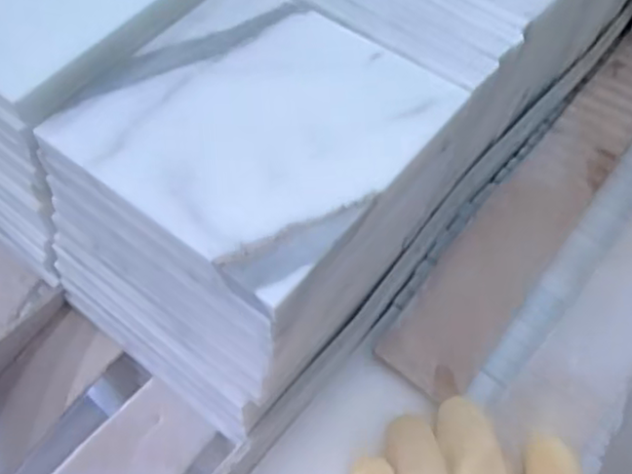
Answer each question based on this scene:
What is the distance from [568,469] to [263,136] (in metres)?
0.16

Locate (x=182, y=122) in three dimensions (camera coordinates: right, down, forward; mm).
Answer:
(-42, -36, 212)

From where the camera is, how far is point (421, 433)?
0.837ft

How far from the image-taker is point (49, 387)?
10.99 inches

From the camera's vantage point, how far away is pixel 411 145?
8.32 inches

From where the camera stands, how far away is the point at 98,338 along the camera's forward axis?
27.9cm

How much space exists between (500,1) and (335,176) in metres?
0.10

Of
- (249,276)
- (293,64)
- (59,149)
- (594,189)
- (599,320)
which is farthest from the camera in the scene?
(594,189)

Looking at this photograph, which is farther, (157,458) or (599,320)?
(599,320)

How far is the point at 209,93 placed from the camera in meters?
0.22

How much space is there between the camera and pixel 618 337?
0.28 meters

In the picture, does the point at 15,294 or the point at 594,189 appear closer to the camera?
the point at 15,294

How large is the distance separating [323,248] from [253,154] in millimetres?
38

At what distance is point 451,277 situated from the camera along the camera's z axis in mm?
296

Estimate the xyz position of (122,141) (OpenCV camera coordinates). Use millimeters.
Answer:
(-60, -30, 207)

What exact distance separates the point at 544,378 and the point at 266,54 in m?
0.16

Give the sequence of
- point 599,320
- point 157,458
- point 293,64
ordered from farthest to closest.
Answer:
point 599,320, point 157,458, point 293,64

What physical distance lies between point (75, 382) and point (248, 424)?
3.33 inches

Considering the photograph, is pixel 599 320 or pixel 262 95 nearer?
pixel 262 95

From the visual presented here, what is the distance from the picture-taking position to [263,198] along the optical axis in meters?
0.20

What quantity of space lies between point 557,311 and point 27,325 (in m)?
0.23

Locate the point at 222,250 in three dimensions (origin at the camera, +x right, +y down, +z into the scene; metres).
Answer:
(-0.026, 0.004, 0.188)

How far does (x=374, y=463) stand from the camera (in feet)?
0.82
